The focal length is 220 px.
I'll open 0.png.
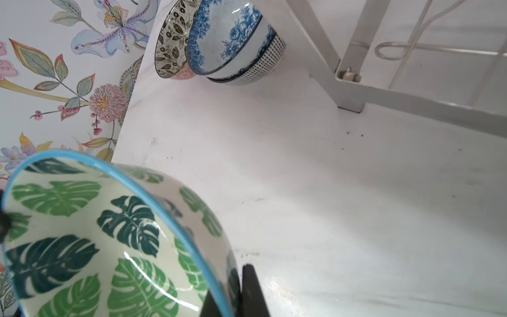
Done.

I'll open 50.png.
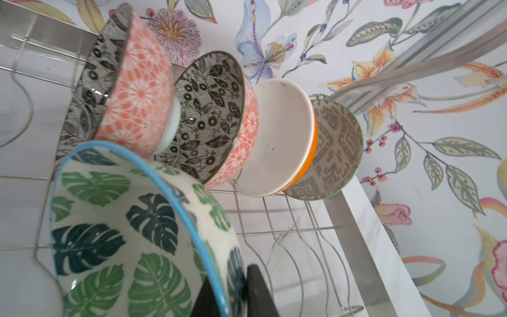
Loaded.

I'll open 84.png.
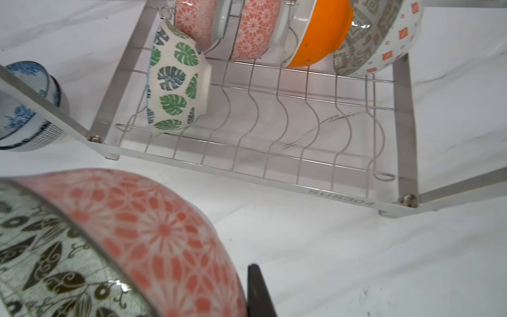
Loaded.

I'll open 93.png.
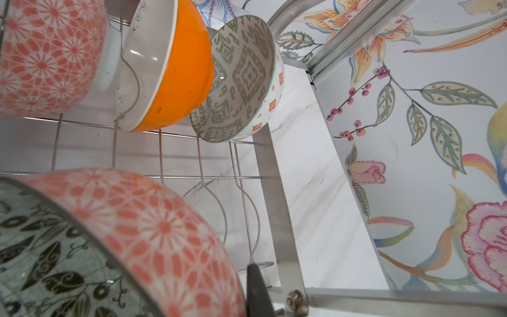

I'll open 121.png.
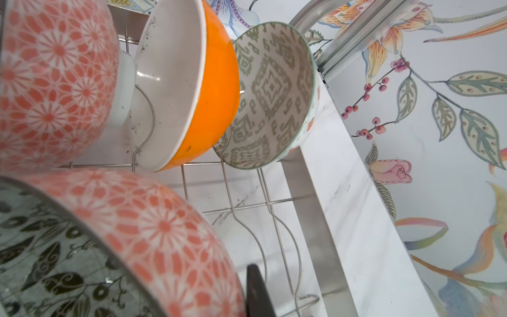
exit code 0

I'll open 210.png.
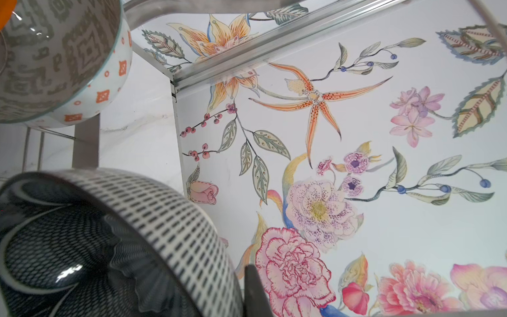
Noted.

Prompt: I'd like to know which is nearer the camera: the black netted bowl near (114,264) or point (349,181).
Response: Should be the black netted bowl near (114,264).

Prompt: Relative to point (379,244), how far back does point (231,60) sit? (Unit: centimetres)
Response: It's 9.0 cm deeper.

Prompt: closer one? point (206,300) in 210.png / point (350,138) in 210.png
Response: Point (206,300) in 210.png is the nearer one.

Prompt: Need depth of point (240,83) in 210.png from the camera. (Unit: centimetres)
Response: 49.8 cm or so.

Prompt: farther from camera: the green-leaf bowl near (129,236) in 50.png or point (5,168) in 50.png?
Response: That would be point (5,168) in 50.png.

